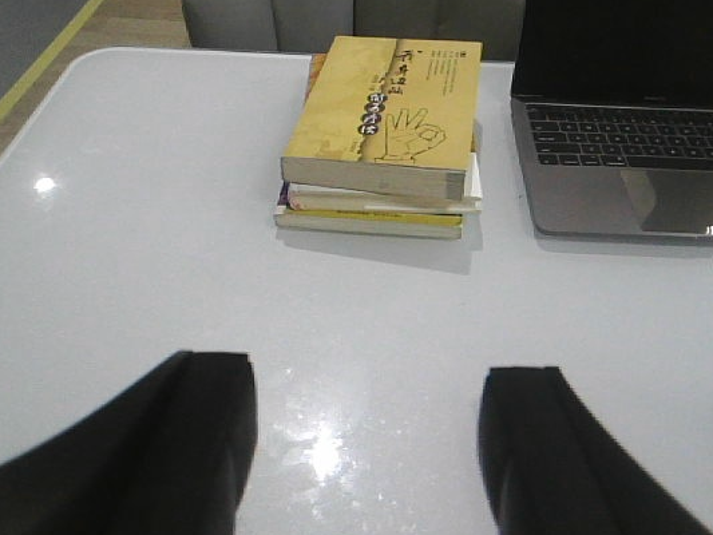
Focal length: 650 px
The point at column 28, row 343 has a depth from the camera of 459 mm.
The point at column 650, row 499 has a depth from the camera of 80 mm.
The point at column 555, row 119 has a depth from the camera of 649 mm.
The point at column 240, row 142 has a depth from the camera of 635 mm.
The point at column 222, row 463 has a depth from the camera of 91 mm.
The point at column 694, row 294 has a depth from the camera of 494 mm.
